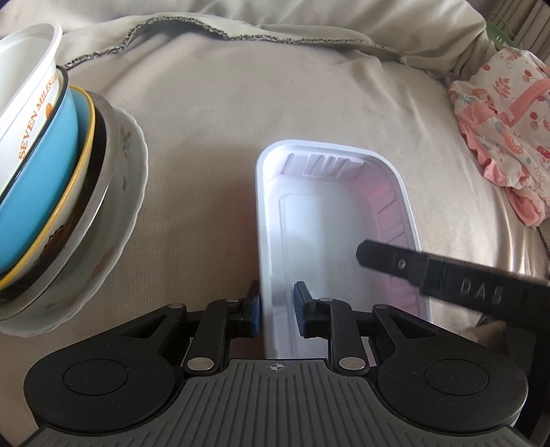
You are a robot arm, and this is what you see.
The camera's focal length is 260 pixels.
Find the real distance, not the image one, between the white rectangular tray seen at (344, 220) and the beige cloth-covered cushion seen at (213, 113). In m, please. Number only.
0.153
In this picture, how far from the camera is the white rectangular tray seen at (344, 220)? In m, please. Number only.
0.189
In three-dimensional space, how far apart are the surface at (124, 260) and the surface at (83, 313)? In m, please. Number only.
0.048
